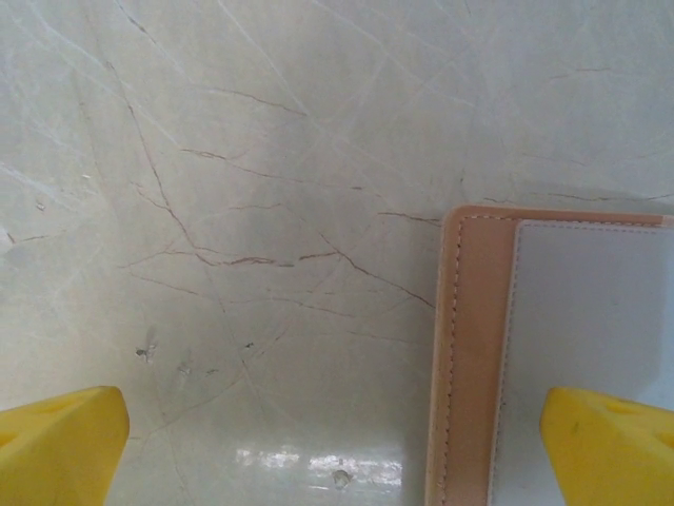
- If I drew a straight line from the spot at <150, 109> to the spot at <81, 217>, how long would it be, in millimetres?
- about 32 millimetres
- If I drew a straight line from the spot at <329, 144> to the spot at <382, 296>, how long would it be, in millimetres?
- about 42 millimetres
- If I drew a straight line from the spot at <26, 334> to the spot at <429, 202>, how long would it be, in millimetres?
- about 109 millimetres
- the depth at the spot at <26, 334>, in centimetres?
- about 10.4 centimetres
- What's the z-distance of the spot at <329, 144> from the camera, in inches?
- about 4.2 inches
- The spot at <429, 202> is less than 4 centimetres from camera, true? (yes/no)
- no
